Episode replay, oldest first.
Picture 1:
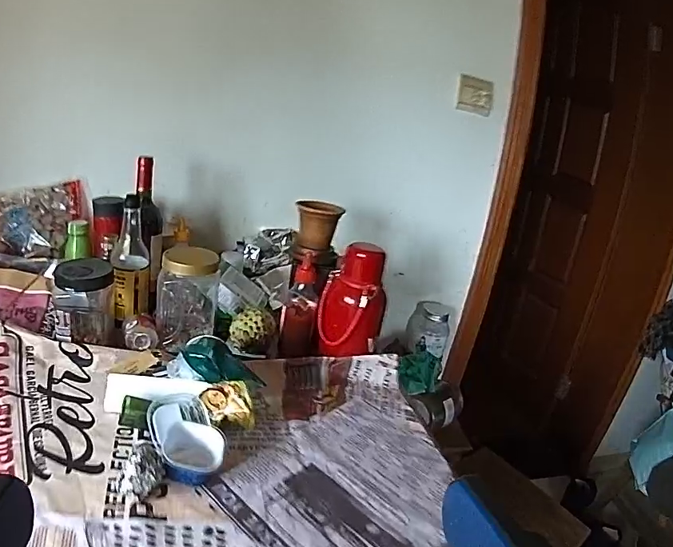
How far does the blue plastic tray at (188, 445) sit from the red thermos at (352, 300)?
Measured point to point, the red thermos at (352, 300) and the blue plastic tray at (188, 445) are 33.7 centimetres apart.
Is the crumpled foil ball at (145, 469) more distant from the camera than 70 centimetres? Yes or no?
no
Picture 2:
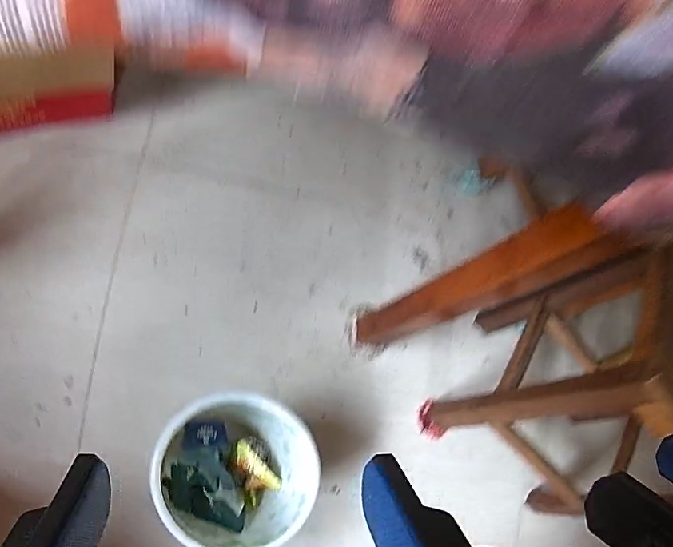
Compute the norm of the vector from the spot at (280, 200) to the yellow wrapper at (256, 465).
Measured point to point, the spot at (280, 200) and the yellow wrapper at (256, 465) are 42.2 centimetres apart.
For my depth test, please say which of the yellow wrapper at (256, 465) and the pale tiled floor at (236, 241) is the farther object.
Of the yellow wrapper at (256, 465) and the pale tiled floor at (236, 241), the one farther from the camera is the pale tiled floor.
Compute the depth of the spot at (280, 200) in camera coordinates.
The spot at (280, 200) appears at a camera distance of 79.3 centimetres.
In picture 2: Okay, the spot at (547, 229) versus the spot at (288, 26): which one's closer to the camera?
Of the spot at (547, 229) and the spot at (288, 26), the one in front from the camera's view is the spot at (288, 26).
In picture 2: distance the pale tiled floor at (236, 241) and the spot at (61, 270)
The distance from the pale tiled floor at (236, 241) to the spot at (61, 270) is 26.6 centimetres.
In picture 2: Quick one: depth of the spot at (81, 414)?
Relative to the camera, the spot at (81, 414) sits at a depth of 56.8 centimetres.
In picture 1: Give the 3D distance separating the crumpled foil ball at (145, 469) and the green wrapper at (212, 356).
The crumpled foil ball at (145, 469) and the green wrapper at (212, 356) are 17.3 centimetres apart.
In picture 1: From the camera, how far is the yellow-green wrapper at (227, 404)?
From where the picture was taken, the yellow-green wrapper at (227, 404) is about 57.5 centimetres away.
